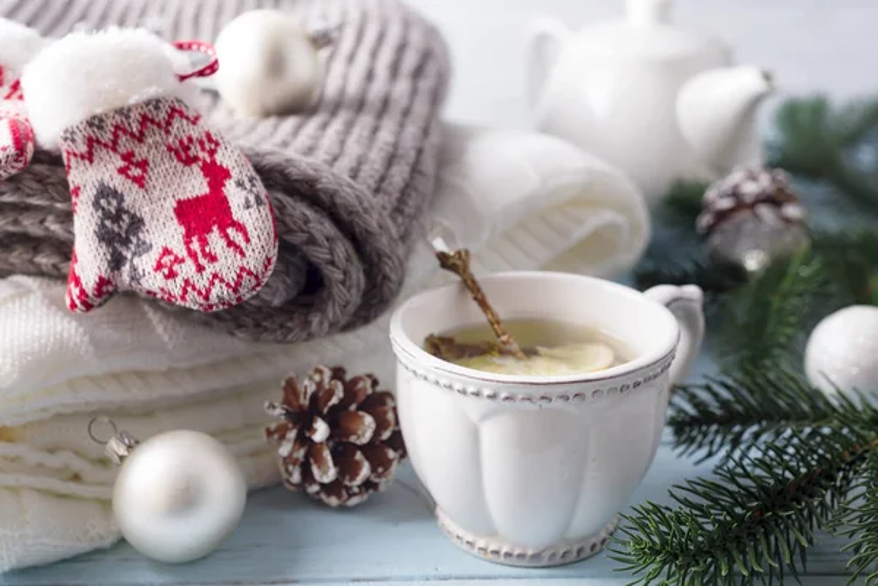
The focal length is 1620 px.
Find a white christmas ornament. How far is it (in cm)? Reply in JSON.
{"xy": [176, 494], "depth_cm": 52.9}
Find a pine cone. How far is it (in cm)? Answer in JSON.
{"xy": [335, 435], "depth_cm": 57.7}
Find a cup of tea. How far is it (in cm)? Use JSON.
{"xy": [540, 422], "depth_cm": 51.0}
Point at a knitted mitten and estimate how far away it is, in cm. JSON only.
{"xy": [148, 176], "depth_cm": 52.4}
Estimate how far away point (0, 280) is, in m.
0.548
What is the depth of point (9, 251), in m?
0.547
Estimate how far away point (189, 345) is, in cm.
56.1
